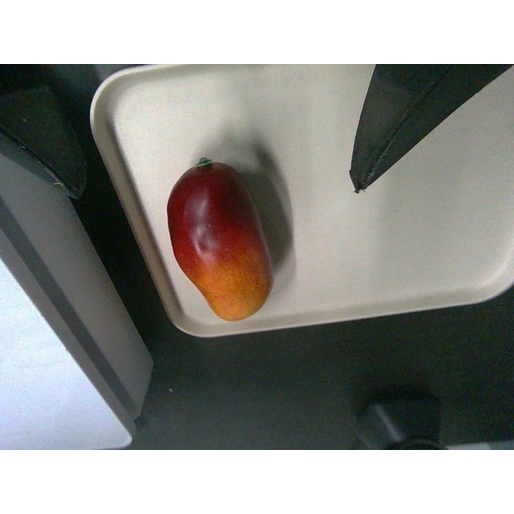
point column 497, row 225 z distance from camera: 254 mm
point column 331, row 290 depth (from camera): 286 mm
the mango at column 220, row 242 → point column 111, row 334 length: 128 mm
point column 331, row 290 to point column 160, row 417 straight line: 278 mm
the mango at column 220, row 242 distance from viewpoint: 186 mm
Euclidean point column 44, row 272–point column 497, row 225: 324 mm
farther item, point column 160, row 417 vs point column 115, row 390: Point column 160, row 417
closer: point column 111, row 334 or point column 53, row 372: Point column 53, row 372
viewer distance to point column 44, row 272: 187 mm
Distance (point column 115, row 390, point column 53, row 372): 47 mm
